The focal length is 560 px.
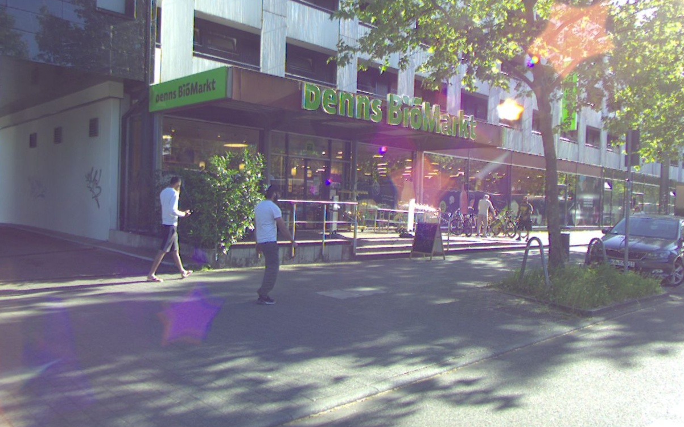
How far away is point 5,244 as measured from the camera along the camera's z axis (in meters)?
13.1

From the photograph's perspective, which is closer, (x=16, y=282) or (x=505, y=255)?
(x=16, y=282)

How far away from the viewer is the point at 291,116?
1692cm

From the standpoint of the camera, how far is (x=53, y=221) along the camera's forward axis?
56.1 ft

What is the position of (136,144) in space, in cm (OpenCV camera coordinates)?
(-563, -183, 1485)

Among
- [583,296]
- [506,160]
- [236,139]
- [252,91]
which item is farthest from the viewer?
[506,160]

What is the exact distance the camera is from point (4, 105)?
2033 cm

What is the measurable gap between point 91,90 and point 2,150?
901cm

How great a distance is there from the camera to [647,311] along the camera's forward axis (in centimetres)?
938

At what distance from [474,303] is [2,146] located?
20.0 metres

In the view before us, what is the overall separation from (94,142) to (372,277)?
909 cm

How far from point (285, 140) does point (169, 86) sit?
18.2ft

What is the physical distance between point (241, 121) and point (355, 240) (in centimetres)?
504

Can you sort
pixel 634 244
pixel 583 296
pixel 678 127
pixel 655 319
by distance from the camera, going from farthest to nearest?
pixel 678 127
pixel 634 244
pixel 583 296
pixel 655 319

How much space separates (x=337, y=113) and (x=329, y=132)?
15.3ft

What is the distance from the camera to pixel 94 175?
15.0 metres

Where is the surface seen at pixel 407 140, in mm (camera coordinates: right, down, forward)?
(2249, -2505, 20481)

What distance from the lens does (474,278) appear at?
1189cm

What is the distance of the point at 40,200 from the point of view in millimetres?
17964

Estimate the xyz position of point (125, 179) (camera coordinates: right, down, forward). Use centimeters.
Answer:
(-580, -87, 1453)

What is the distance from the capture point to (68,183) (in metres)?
16.3

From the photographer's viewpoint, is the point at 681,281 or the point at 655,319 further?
the point at 681,281

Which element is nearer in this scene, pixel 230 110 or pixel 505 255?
pixel 230 110
